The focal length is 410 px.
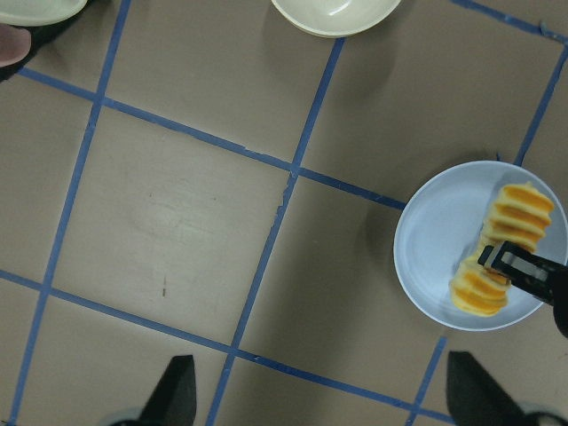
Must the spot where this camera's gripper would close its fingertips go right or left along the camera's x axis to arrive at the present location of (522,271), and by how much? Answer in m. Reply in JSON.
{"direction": "right", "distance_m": 0.219}

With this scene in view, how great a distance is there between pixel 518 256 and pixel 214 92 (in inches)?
14.50

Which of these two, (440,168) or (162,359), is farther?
(162,359)

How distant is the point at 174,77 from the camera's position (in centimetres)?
47.0

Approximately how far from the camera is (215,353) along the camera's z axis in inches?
20.15

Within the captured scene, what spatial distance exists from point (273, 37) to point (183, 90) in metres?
0.12

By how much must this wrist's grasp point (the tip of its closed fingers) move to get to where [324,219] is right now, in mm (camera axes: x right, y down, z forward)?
(33, -52, 329)

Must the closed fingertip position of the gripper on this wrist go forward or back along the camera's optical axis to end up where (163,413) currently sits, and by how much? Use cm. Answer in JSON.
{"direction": "back", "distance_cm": 4.9}

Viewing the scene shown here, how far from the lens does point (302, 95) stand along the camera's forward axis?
18.54 inches

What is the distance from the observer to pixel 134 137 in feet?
1.57

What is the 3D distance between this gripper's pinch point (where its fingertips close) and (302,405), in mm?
403

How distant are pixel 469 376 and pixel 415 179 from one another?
1.245 ft

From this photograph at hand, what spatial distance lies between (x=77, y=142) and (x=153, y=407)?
1.453 feet

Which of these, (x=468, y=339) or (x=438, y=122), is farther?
(x=468, y=339)

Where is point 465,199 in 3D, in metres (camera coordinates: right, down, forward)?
(0.210, -0.018, 0.483)

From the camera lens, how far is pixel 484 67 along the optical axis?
1.525 ft

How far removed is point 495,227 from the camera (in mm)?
458

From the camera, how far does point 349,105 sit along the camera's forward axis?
47.2 cm

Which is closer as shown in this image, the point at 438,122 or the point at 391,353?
the point at 438,122

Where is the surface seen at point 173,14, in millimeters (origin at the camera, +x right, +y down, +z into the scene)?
(-126, -224, 461)

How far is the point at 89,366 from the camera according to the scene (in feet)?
1.69

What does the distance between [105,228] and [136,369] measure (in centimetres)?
18.1

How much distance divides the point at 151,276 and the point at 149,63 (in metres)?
0.25

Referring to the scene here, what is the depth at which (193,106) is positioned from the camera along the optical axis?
47.4cm

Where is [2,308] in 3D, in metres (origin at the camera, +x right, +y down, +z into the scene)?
(-0.351, 0.116, 0.506)
